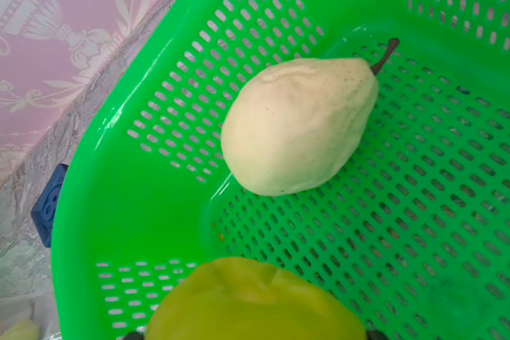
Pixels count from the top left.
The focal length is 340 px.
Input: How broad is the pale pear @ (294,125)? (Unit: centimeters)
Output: 8.3 centimeters
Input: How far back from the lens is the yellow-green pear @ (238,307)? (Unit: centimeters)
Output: 8.0 centimeters
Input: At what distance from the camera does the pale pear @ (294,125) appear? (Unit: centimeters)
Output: 16.3 centimeters
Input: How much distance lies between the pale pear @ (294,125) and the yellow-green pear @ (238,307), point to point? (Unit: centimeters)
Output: 9.9 centimeters
